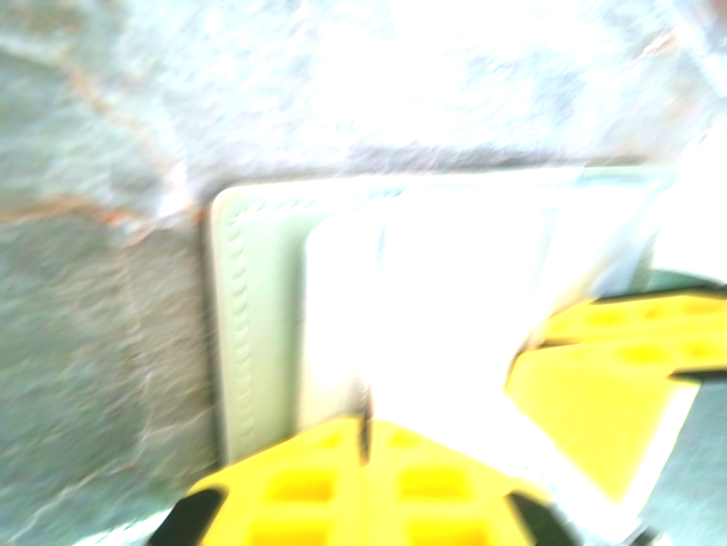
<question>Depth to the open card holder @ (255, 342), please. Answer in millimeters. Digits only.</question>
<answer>76</answer>
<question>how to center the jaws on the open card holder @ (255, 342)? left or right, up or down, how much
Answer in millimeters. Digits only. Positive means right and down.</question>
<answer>(-19, -28)</answer>
